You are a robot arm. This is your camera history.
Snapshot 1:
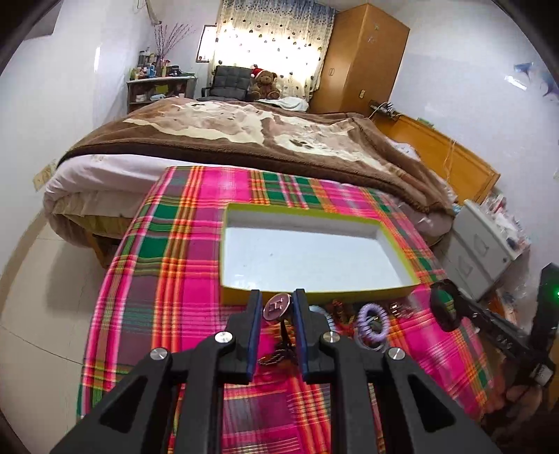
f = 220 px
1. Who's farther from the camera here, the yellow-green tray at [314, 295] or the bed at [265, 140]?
the bed
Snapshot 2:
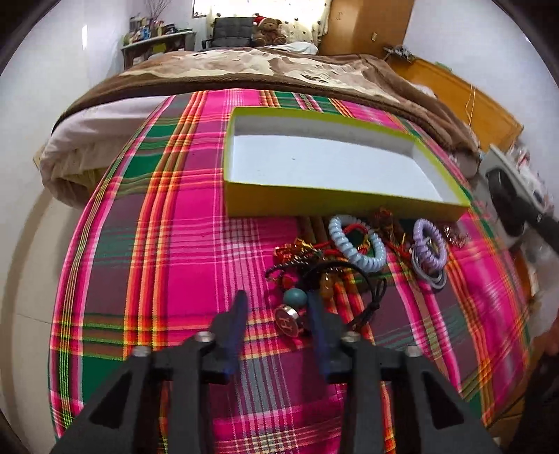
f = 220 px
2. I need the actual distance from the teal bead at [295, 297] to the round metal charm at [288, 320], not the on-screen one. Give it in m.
about 0.013 meters
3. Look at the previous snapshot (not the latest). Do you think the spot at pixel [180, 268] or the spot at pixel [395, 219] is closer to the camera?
the spot at pixel [180, 268]
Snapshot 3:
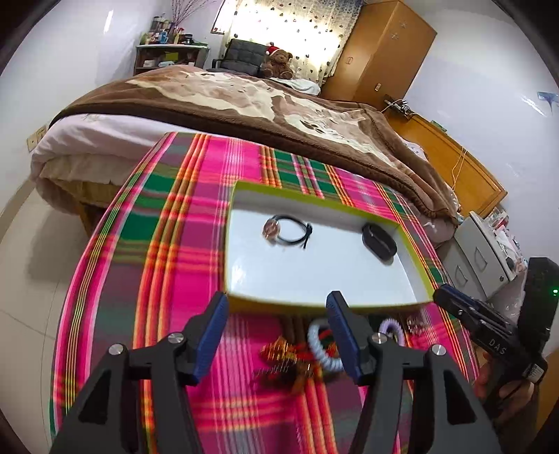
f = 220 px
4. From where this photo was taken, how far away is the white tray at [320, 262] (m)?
about 0.248 meters
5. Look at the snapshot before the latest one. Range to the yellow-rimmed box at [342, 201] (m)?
about 0.156 meters
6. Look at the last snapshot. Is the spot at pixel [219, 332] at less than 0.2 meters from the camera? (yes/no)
yes
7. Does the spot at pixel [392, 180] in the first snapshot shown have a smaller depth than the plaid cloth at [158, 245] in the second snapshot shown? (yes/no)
no
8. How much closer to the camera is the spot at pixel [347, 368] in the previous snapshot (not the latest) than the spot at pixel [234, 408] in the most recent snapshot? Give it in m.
0.057 meters
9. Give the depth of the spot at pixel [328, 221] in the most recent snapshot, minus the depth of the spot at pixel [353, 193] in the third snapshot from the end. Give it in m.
-0.200 meters
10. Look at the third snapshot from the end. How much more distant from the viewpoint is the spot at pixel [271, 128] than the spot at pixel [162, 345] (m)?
about 0.907 meters
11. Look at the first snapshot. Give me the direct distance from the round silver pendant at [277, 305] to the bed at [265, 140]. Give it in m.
about 0.857 meters
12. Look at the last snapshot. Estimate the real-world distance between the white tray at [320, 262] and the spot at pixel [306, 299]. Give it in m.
about 0.057 meters
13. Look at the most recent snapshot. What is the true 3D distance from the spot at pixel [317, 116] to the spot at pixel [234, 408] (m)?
about 1.309 meters
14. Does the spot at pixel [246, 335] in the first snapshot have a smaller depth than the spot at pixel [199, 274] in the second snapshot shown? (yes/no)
yes
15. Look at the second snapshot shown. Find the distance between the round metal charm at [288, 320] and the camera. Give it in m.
about 0.113 meters
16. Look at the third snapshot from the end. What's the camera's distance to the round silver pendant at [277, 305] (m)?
about 0.119 meters
